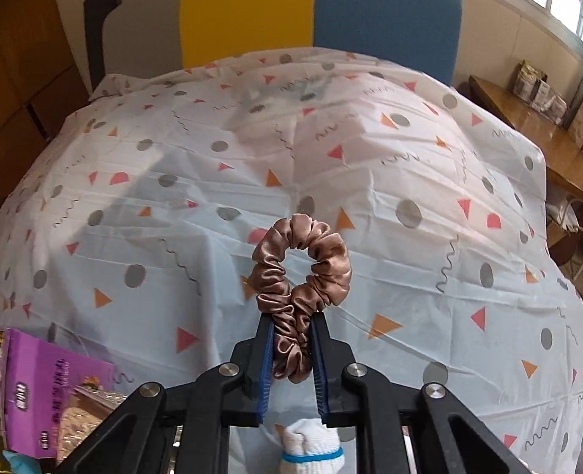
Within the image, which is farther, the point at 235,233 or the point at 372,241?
the point at 235,233

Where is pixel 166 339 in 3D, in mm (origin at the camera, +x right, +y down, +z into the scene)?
(-129, 104, 228)

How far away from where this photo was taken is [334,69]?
0.43 meters

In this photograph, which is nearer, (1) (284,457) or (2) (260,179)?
(1) (284,457)

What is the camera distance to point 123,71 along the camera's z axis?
60.9 cm

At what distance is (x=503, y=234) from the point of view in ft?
0.89

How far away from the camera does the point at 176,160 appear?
0.38 m

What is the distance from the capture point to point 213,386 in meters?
0.07

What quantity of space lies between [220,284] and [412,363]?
20.3 centimetres

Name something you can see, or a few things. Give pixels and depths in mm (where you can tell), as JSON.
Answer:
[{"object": "wooden side table", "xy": [543, 141]}, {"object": "tablecloth", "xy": [213, 209], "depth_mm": 303}, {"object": "brown satin scrunchie", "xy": [302, 268], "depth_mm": 263}]

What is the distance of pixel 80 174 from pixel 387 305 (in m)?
0.52

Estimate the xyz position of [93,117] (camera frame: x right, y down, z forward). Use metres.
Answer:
(-0.538, -0.336, 0.501)

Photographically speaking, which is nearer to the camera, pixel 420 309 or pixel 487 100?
pixel 420 309

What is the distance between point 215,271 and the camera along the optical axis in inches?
9.68

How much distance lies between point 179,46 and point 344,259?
79.4 cm

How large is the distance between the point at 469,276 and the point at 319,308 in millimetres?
235

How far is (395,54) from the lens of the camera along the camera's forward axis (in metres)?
0.48

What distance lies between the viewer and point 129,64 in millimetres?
592
